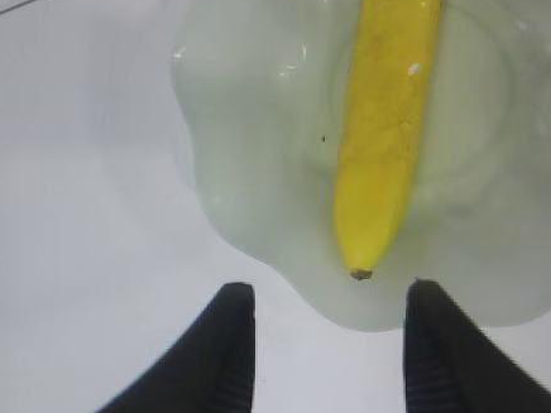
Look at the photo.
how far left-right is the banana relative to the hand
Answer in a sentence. I need to move sideways to line up with the banana, and the move is 2.8 cm right.
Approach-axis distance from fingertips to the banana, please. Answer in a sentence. Along the tool axis, the banana sits beyond the tool tip by 17.8 cm.
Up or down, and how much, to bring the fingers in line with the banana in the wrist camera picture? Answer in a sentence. The gripper's vertical error to the banana, expressed in its own frame, is 1.0 cm up.
